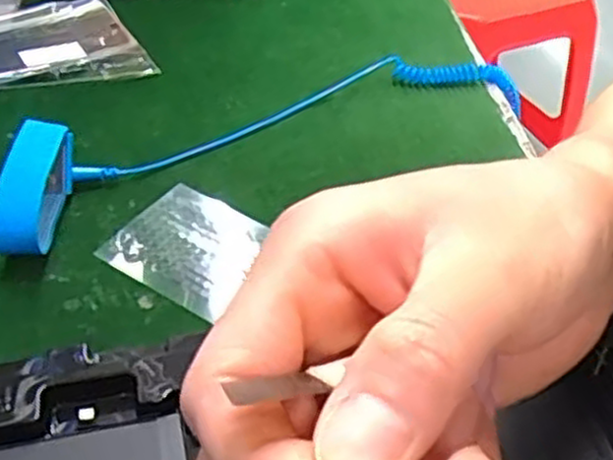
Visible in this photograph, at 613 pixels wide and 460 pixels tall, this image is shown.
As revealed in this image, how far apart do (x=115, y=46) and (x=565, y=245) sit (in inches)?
14.16

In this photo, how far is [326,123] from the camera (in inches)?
16.96

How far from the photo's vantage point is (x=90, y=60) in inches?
17.57

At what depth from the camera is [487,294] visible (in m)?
0.15

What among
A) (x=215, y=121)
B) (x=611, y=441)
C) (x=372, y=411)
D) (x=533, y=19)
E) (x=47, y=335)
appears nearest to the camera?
(x=372, y=411)

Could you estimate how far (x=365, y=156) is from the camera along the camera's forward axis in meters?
0.41

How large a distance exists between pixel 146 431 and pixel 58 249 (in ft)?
0.45

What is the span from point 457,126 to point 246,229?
0.458ft

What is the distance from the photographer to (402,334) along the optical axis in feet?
0.48

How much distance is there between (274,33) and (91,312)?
0.25 metres

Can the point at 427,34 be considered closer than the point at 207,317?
No

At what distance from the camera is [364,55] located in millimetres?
490

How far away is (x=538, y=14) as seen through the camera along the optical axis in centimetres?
114.7

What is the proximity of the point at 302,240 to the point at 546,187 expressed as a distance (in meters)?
0.06

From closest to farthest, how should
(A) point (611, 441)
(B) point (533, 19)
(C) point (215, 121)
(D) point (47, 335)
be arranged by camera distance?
(A) point (611, 441) → (D) point (47, 335) → (C) point (215, 121) → (B) point (533, 19)

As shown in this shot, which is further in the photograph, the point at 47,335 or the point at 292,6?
the point at 292,6

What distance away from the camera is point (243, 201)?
1.253ft

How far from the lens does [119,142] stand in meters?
0.41

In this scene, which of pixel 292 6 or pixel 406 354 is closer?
pixel 406 354

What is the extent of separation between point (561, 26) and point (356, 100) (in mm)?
857

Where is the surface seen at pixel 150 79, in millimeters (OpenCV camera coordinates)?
(-93, -90, 452)

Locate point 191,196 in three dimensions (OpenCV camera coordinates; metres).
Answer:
(-0.057, -0.017, 0.383)

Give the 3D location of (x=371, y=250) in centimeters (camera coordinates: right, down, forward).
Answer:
(1.4, 0.4, 16.8)
